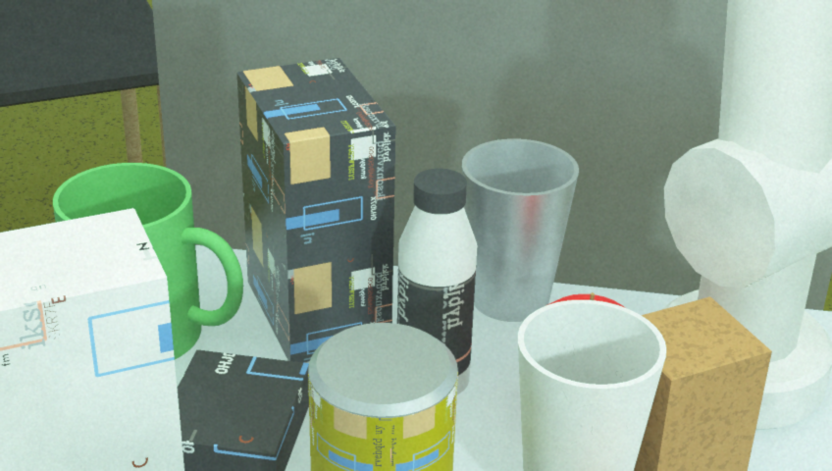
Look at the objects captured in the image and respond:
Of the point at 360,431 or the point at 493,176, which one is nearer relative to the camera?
the point at 360,431

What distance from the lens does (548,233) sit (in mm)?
834

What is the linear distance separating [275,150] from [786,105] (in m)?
0.285

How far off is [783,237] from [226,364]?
0.326 m

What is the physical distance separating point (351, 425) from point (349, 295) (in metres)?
0.193

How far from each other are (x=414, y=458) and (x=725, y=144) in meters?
0.246

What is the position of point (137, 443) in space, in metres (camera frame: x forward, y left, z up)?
(0.590, 0.124, -0.093)

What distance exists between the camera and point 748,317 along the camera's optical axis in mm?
766

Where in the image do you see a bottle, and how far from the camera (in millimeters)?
(440, 266), 750 millimeters

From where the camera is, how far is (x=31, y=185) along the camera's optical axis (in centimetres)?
260.5

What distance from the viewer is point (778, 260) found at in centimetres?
71.8

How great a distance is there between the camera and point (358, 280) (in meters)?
0.812

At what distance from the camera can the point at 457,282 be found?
76.0 centimetres

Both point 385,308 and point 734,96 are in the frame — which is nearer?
point 734,96

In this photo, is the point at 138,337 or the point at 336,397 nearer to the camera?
the point at 138,337

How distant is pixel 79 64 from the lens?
2006mm

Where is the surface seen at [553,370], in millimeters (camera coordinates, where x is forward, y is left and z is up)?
(708, -74, -72)

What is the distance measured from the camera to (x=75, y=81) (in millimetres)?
1962
